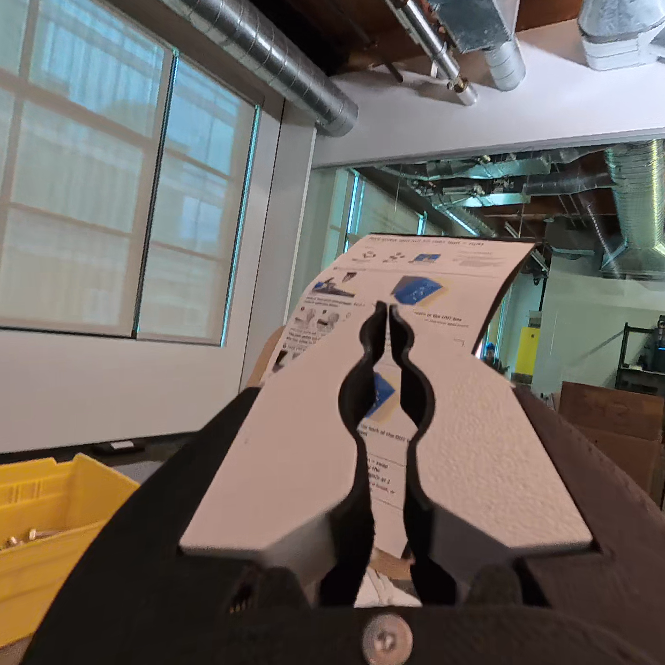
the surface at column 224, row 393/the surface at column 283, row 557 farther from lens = surface at column 224, row 393
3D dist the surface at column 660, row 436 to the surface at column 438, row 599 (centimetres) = 231
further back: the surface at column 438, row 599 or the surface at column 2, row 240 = surface at column 2, row 240
